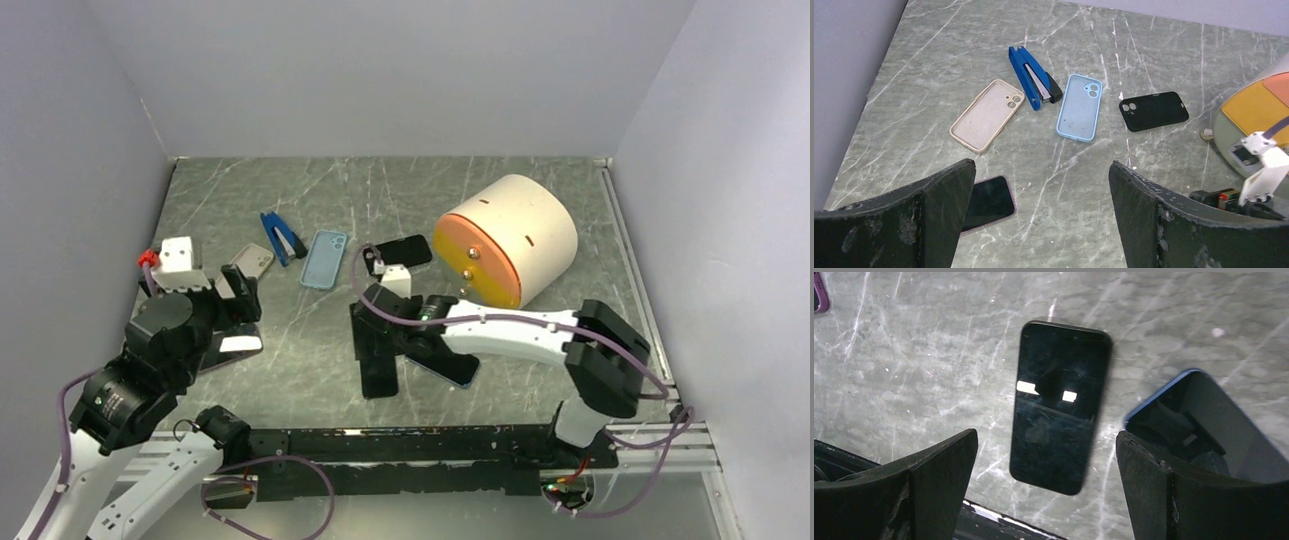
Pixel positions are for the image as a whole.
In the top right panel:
### What is the projected distance from the fingertips to the pink-rimmed phone @ [988, 204] along the approach direction?
a) 12.2 centimeters
b) 5.2 centimeters
c) 8.0 centimeters
d) 3.4 centimeters
c) 8.0 centimeters

### Does the TCP fall short of the light blue phone case @ [1080, 107] after 20 centimeters along its heading?
a) Yes
b) No
a) Yes

### Along the gripper's forward direction, how far do the fingertips have left to the blue stapler @ [1035, 78]?
a) 18.7 centimeters
b) 32.1 centimeters
b) 32.1 centimeters

### Which direction, left or right, aligns the end effector with the pink-rimmed phone @ [988, 204]?
a) right
b) left
b) left

### For alignment with the blue stapler @ [1035, 78], is a left correction of the hand required?
a) No
b) Yes
b) Yes

### Are my finger tips less than 79 centimeters off from the beige phone case @ [988, 114]?
a) No
b) Yes
b) Yes

### To center the gripper on the black phone case @ [1154, 111], go left or right?
a) left
b) right
b) right

### Distance the end effector must still advance to come level with the black phone case @ [1154, 111]?
a) 15.9 centimeters
b) 8.6 centimeters
c) 4.6 centimeters
d) 29.5 centimeters
d) 29.5 centimeters

